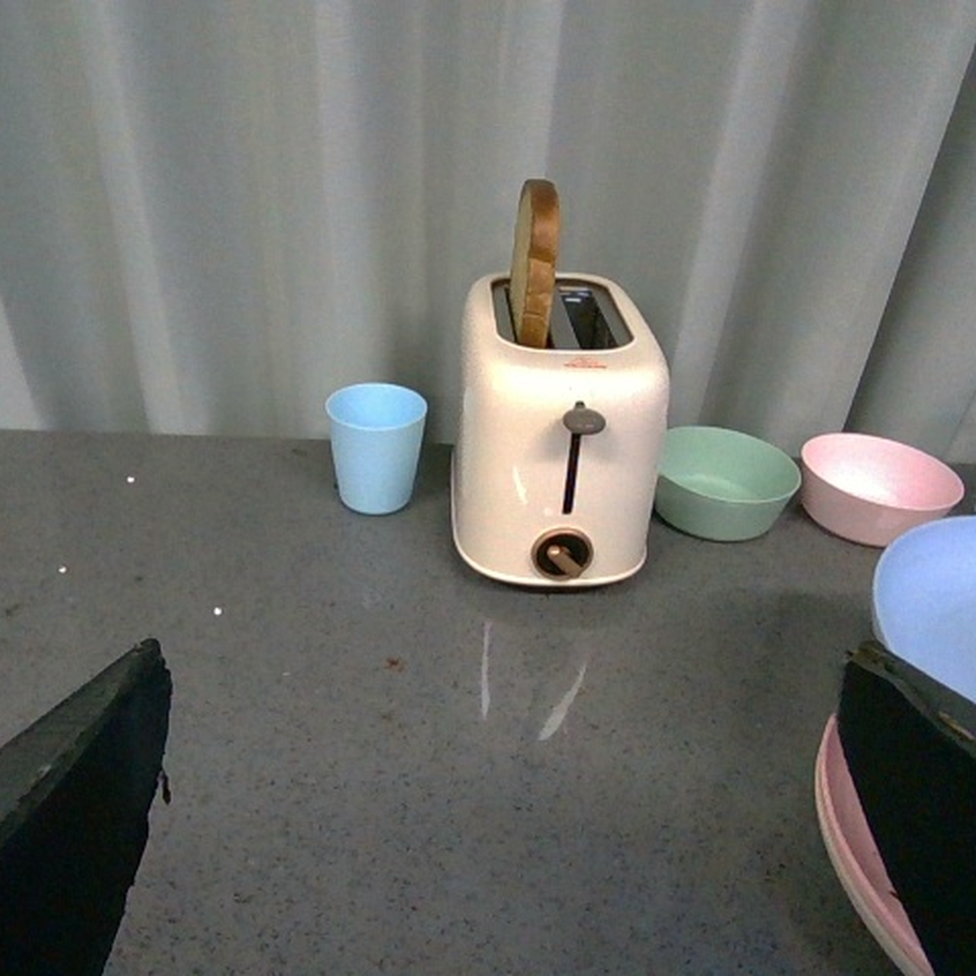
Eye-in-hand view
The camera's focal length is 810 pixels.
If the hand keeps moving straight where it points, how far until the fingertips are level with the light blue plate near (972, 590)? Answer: 9.6 inches
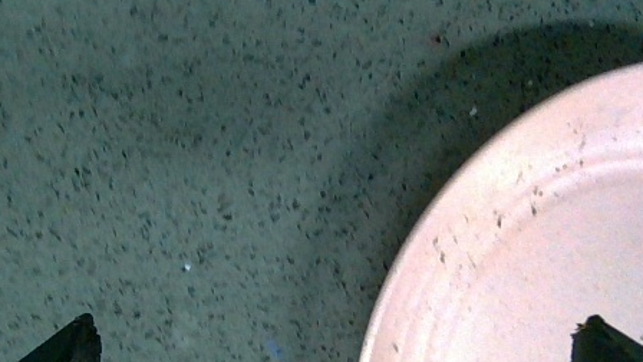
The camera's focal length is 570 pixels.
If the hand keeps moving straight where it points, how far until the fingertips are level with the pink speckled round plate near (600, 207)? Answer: 3.8 inches
